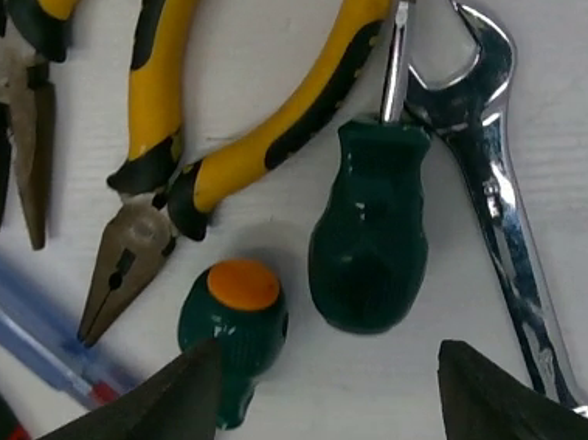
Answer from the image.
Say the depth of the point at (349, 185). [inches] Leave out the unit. 6
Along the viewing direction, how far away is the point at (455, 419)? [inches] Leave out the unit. 5
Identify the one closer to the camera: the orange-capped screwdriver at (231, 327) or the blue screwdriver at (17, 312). orange-capped screwdriver
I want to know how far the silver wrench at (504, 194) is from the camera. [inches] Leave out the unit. 7
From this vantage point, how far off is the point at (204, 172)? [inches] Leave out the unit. 7
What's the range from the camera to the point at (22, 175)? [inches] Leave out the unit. 8
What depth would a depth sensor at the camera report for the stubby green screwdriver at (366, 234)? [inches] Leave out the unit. 6
